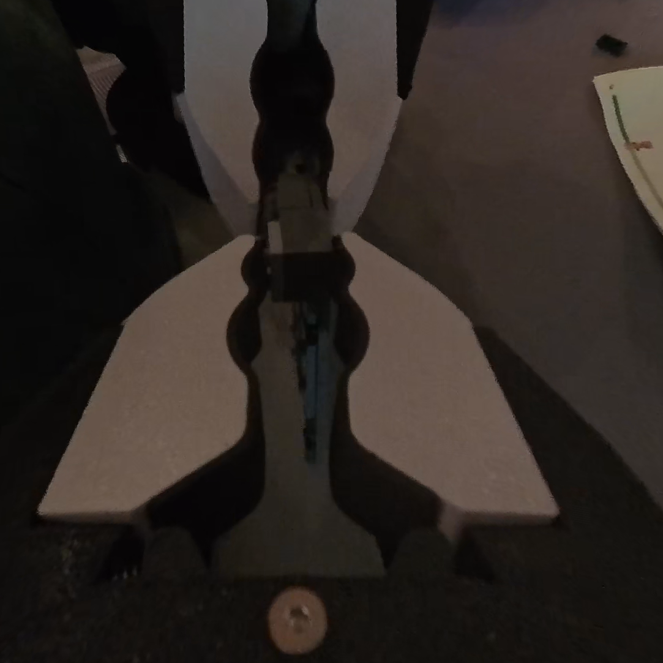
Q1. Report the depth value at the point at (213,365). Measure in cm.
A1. The depth is 8.5 centimetres.

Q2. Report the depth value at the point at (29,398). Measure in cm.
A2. The depth is 20.1 centimetres.

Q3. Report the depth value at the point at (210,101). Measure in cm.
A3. The depth is 14.4 centimetres.

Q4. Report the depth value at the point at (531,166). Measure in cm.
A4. The depth is 28.4 centimetres.

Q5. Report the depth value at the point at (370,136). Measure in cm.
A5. The depth is 15.2 centimetres.

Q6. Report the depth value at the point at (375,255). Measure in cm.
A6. The depth is 11.5 centimetres.

